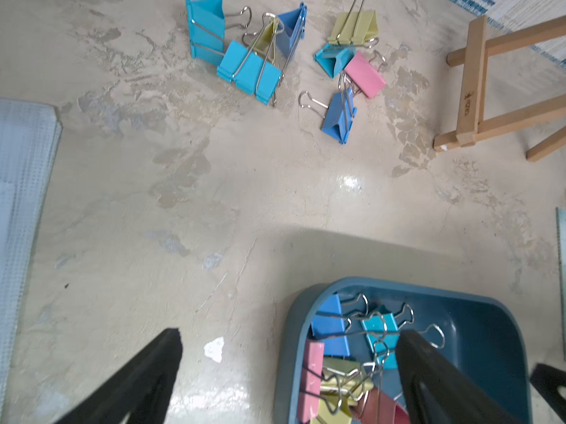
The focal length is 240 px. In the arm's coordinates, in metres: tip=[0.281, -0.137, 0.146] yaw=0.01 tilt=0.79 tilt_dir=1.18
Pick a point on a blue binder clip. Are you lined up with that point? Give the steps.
Blue binder clip: pixel (202, 39)
Going straight down, the gripper lands at: (239, 300)
Offset right in the image ≈ -0.050 m
Offset up in the image ≈ 0.218 m
Image right, in the arm's axes = (cos(yaw), sin(yaw)) = (cos(0.01), sin(0.01)) = (1.000, 0.010)
Image up, in the arm's axes = (-sin(yaw), cos(yaw)) = (-0.010, 1.000)
Move = offset right · image right + offset up · image up = -0.050 · (1.000, 0.010) + 0.218 · (-0.010, 1.000) = (-0.052, 0.217) m
Goal = tip + move = (0.281, -0.137) + (-0.052, 0.217) = (0.229, 0.080) m
Length of the move = √((-0.052)² + 0.217²) = 0.223 m
Lined up (within 0.02 m)? 0.223 ≥ 0.02, so no
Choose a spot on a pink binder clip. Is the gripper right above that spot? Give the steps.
Pink binder clip: pixel (365, 75)
Going straight down, the gripper lands at: (239, 300)
Offset right in the image ≈ 0.132 m
Offset up in the image ≈ 0.238 m
Image right, in the arm's axes = (cos(yaw), sin(yaw)) = (cos(0.01), sin(0.01)) = (1.000, 0.010)
Image up, in the arm's axes = (-sin(yaw), cos(yaw)) = (-0.010, 1.000)
Move = offset right · image right + offset up · image up = 0.132 · (1.000, 0.010) + 0.238 · (-0.010, 1.000) = (0.130, 0.239) m
Goal = tip + move = (0.281, -0.137) + (0.130, 0.239) = (0.411, 0.102) m
Length of the move = √(0.130² + 0.239²) = 0.272 m
Lined up (within 0.02 m)? 0.272 ≥ 0.02, so no
